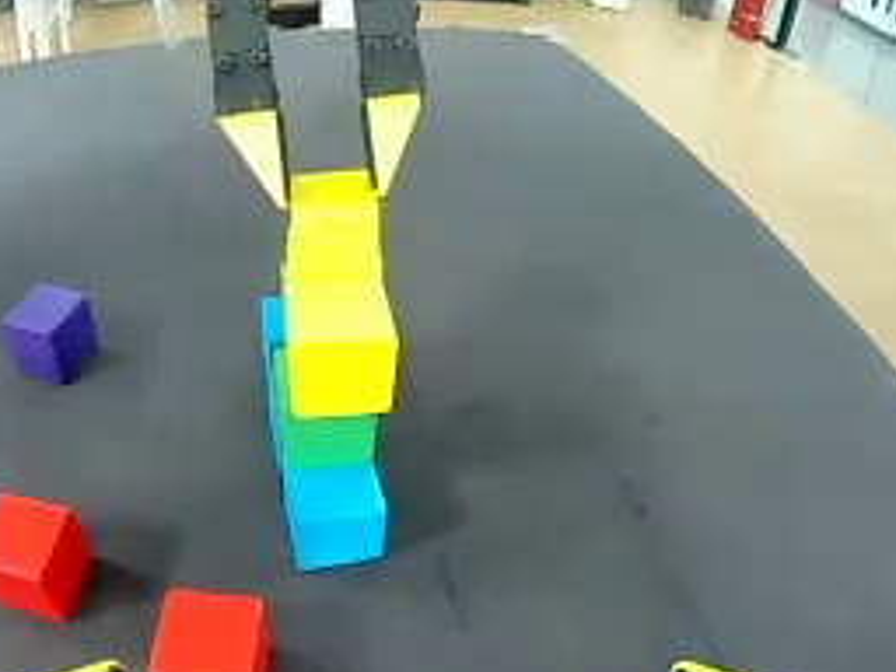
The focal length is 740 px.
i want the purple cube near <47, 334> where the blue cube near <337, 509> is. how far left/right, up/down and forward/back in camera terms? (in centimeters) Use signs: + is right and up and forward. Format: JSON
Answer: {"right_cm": 13.1, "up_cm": -6.5, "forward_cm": -4.3}
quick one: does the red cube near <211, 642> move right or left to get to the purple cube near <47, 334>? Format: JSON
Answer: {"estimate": "left"}
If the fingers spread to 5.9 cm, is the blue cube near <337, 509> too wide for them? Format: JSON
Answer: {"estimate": false}
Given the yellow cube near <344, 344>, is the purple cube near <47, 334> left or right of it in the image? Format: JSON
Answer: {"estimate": "left"}
